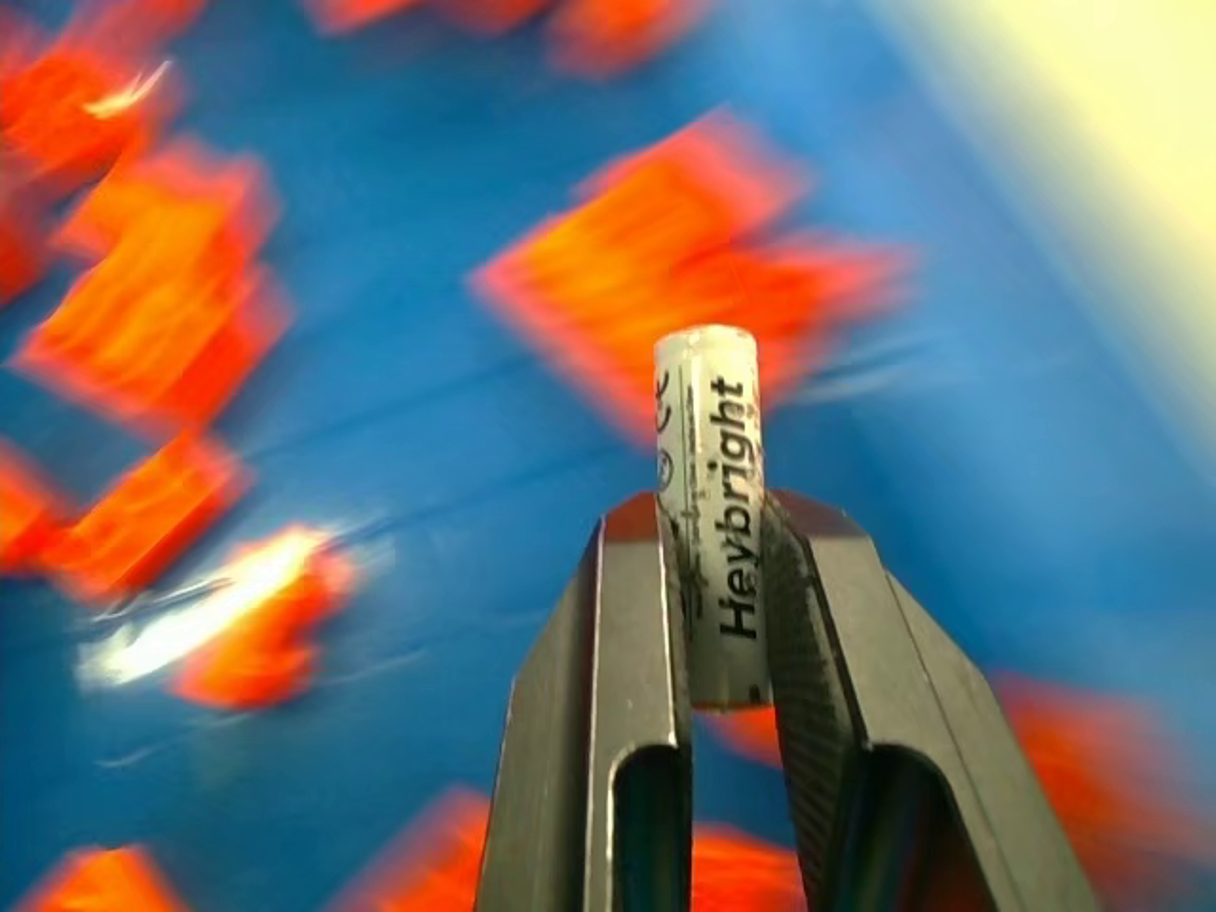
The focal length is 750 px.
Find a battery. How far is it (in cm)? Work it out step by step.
Position in the image: (707, 375)
Edge pixels: (707, 325), (717, 707)
Apparent span = sqrt((717 - 707)**2 + (707 - 325)**2) = 382 px
Physical span ~ 4.9 cm
Distance from the camera = focal length * physical span / apparent span = 750 * 4.9 / 382 = 9.6 cm
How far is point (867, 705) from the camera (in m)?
0.06
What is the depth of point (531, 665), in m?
0.07
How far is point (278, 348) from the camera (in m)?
0.16
